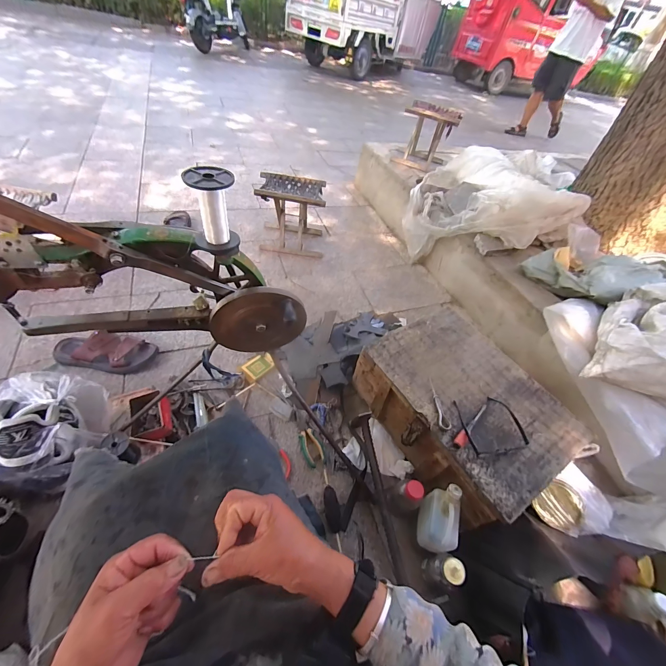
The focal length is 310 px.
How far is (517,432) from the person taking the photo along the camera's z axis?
729 millimetres

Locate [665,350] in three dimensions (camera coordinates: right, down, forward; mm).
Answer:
(825, 45, 765)

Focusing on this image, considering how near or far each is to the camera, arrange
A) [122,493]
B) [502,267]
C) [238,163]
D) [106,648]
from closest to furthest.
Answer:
[106,648]
[122,493]
[502,267]
[238,163]

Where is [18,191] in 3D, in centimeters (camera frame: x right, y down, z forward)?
(-115.1, -51.9, 112.9)

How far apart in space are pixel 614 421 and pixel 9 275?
1212 millimetres

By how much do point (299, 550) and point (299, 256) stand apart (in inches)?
51.80

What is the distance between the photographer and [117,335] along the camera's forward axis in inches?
39.19

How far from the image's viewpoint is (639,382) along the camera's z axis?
79.1cm

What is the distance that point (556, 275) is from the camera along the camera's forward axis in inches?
42.29

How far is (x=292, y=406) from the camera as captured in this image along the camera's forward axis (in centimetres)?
94.8

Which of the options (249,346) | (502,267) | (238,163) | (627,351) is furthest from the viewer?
(238,163)

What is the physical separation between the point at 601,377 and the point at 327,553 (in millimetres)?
879

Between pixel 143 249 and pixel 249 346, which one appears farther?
pixel 249 346

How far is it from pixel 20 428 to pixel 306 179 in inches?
50.86

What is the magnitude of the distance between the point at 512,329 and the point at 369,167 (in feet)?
4.253

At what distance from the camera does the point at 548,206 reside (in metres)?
1.122

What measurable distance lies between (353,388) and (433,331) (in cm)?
30.7

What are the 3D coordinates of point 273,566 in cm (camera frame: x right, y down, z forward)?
(-5.5, 21.5, 28.4)

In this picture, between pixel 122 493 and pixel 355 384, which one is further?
pixel 355 384

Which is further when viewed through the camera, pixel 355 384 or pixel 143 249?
pixel 355 384

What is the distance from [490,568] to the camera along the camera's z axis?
646 mm

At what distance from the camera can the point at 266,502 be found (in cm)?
31.6

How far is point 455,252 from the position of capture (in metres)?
1.336
